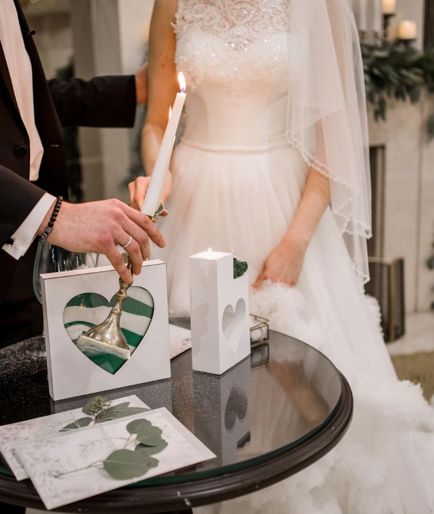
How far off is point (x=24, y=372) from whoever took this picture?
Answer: 1224 millimeters
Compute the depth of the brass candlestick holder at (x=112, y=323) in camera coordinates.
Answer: 1072 millimeters
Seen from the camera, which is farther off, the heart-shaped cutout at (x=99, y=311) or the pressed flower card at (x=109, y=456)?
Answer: the heart-shaped cutout
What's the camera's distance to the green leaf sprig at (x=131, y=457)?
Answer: 960 millimeters
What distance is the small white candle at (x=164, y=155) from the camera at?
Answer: 1056 millimeters
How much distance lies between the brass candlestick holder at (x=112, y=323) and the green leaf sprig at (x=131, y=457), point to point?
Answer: 185 millimeters
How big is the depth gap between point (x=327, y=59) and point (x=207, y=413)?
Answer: 427 millimeters
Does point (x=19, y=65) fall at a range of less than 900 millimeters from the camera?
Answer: no
